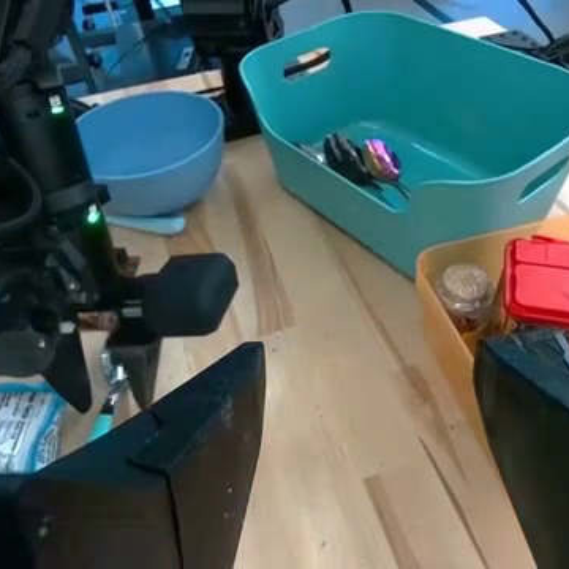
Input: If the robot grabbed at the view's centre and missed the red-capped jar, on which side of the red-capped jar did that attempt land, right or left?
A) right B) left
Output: B
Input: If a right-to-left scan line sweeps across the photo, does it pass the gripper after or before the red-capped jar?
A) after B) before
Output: A
